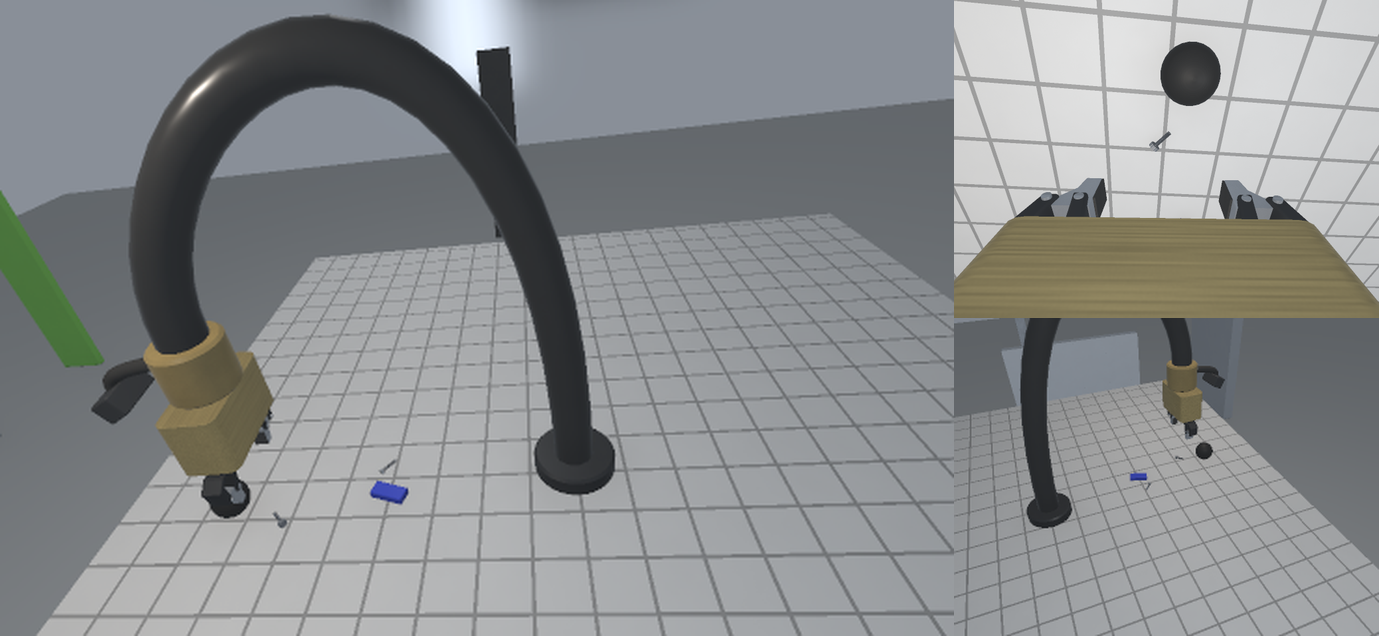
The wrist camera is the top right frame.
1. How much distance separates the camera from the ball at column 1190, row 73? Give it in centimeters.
Roughly 13.2 centimeters
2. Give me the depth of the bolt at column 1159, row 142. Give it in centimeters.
Roughly 19.2 centimeters
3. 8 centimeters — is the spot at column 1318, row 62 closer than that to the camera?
No
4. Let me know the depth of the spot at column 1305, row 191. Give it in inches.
Roughly 9.1 inches
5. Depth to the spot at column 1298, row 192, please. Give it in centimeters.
Roughly 23.3 centimeters
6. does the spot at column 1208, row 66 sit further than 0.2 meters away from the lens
No
